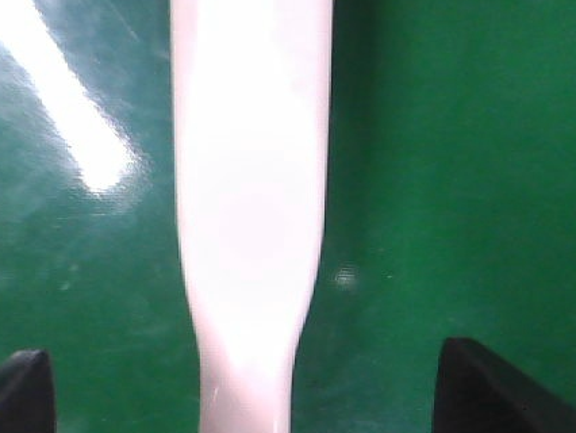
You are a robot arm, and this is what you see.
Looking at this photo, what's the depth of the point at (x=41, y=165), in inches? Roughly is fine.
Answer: Around 9 inches.
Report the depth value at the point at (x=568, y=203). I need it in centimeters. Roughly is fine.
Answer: 23 centimeters.
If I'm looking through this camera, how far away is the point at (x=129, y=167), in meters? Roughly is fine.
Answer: 0.23 meters or so.
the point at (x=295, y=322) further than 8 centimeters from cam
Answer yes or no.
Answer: yes
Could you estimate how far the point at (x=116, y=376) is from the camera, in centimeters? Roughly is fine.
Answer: Depth: 23 centimeters.
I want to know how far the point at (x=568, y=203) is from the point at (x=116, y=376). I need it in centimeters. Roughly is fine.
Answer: roughly 16 centimeters
